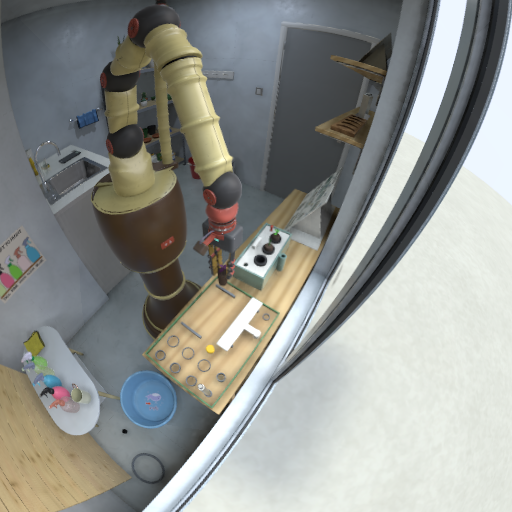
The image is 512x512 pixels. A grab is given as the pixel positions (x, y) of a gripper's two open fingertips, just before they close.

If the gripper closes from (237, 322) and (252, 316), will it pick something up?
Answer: No

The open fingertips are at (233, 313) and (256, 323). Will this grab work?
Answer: Yes

